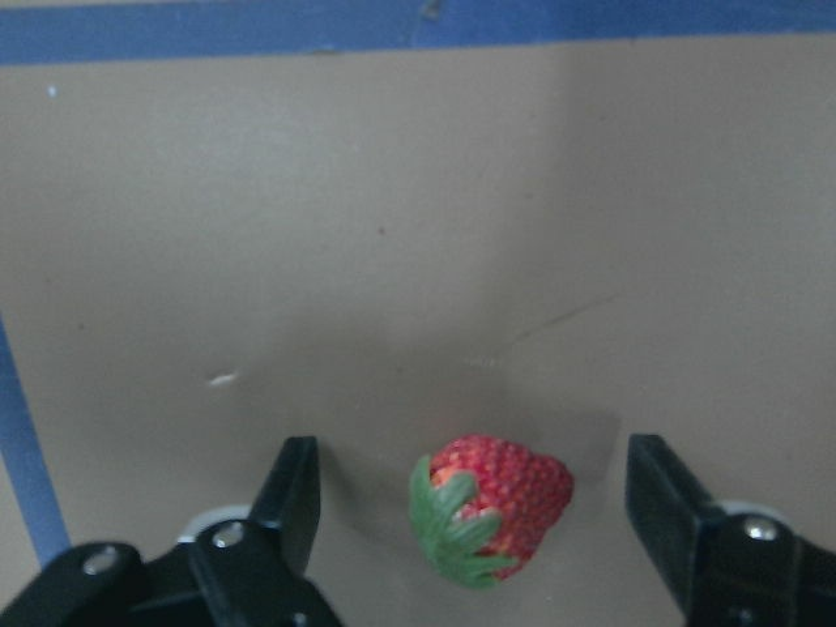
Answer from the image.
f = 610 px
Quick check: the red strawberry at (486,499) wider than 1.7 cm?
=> yes
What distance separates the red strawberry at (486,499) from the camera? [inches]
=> 5.3 in
